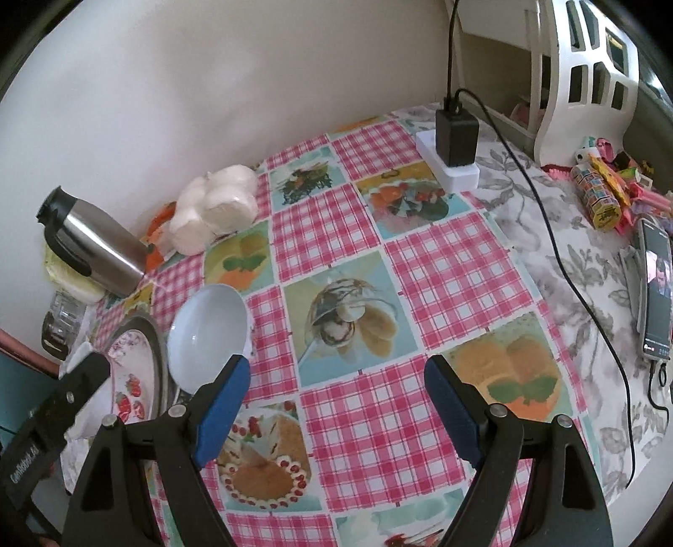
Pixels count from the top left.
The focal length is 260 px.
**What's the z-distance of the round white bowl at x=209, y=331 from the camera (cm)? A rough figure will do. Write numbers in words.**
Twenty-six centimetres

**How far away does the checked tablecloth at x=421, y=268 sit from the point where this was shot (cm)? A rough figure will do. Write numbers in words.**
Twenty-five centimetres

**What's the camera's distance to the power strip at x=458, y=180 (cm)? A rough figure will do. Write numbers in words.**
Twenty-six centimetres

